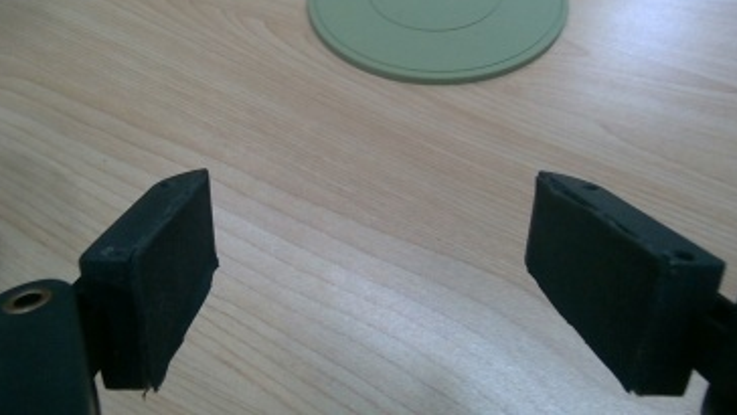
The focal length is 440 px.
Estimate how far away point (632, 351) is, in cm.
7.0
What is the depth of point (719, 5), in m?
0.256
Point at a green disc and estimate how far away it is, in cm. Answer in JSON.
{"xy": [438, 5], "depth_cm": 27.2}
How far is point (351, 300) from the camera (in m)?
0.176
